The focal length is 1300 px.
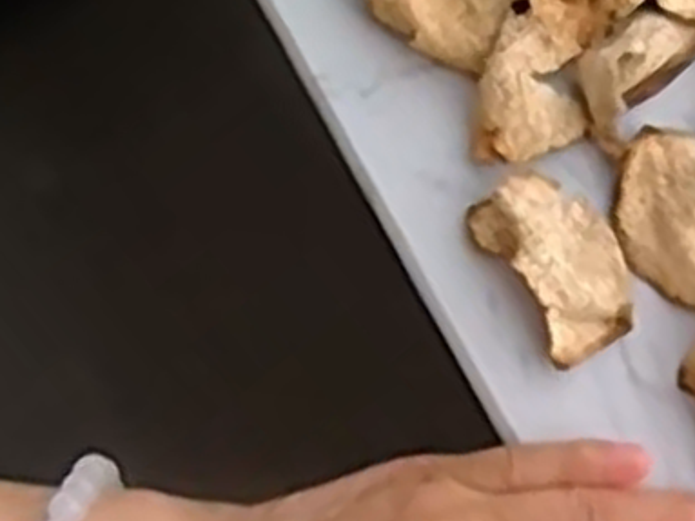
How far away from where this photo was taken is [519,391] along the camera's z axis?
1.195 ft

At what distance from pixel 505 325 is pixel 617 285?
0.111 ft

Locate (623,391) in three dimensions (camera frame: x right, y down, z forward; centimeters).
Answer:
(7.7, 3.6, 36.2)

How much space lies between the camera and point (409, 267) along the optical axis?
0.376 m

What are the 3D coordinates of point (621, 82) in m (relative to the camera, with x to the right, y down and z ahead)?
(0.078, -0.050, 0.360)

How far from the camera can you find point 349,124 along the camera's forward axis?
38.3 cm

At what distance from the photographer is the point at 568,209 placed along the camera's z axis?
14.00 inches

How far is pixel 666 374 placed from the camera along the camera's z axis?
36.1 cm

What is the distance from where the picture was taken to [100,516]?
363mm

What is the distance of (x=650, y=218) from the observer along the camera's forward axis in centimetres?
36.1

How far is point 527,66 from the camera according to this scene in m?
0.363

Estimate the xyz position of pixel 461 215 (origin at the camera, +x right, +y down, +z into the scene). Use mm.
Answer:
(33, -13, 373)

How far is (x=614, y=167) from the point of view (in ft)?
1.211
